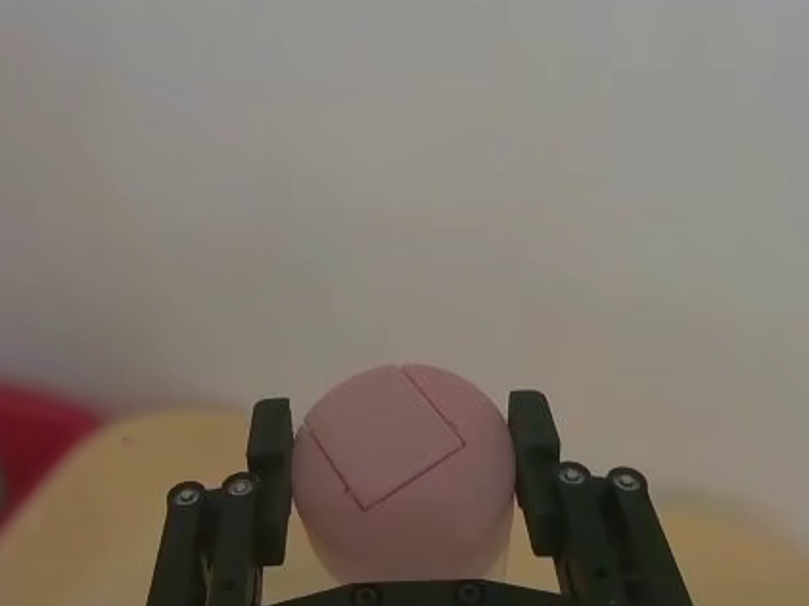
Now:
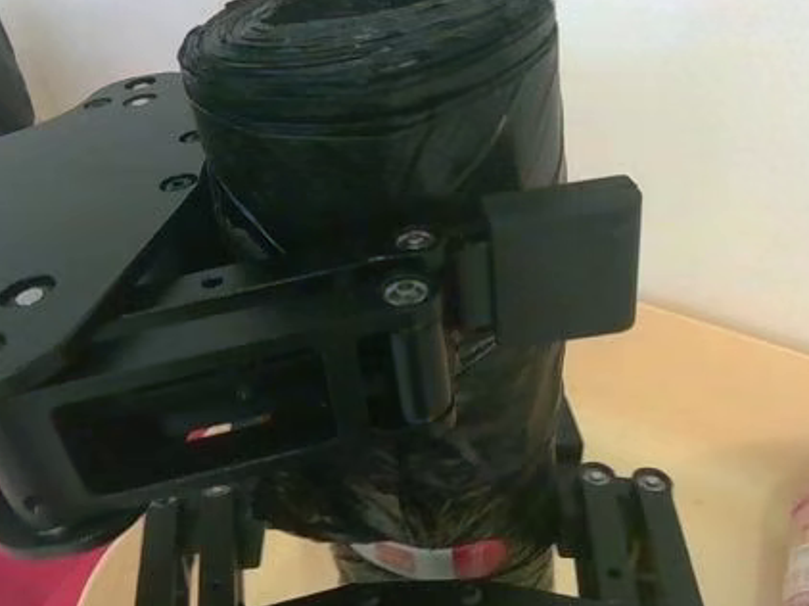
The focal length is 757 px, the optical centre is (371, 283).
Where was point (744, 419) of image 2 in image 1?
hidden
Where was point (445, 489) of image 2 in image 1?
moved
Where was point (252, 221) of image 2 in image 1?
moved
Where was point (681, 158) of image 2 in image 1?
[355, 314]
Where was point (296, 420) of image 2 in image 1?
moved
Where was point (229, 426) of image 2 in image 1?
moved
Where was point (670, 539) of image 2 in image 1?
on the gripper
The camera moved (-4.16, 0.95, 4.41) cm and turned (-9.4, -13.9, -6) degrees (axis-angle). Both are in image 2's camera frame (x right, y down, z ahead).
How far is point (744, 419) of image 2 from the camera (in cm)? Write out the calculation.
Same point in image 1: hidden, so can't triangulate
Estimated depth: about 32.2 cm
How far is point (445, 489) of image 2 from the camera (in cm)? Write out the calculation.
Same point in image 1: it moved, so can't triangulate
Estimated depth: about 11.0 cm
